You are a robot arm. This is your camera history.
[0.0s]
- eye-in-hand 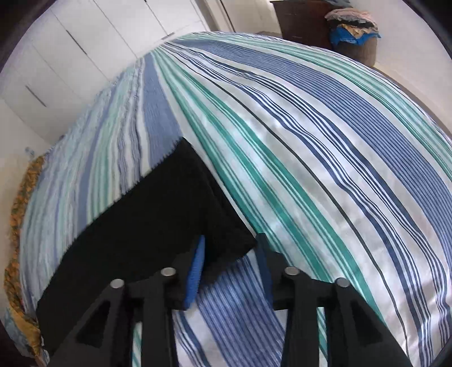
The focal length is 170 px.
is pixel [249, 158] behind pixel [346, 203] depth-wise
Yes.

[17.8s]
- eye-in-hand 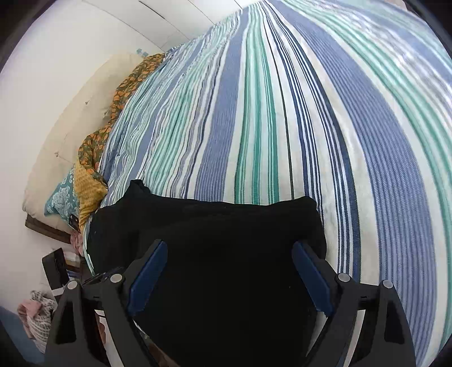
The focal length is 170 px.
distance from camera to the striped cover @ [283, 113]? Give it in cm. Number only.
20

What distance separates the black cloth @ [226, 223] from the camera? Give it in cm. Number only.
16

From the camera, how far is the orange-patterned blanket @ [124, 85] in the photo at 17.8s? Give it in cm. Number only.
90

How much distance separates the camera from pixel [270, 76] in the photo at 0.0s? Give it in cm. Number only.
18

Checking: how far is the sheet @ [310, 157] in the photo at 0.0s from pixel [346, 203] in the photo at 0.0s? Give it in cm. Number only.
4

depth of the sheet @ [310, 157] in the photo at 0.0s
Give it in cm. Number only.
12

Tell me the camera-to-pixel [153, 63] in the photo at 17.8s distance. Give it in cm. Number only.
101

